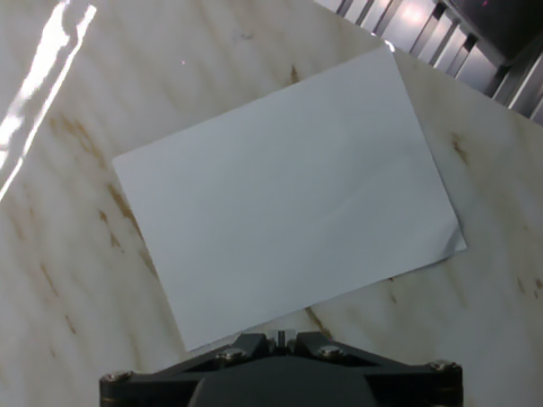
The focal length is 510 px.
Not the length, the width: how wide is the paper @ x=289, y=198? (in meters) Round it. It measures about 0.21 m.
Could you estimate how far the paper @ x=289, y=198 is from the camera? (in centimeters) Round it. Roughly 50 cm.
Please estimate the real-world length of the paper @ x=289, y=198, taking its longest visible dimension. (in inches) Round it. Looks like 12 in.
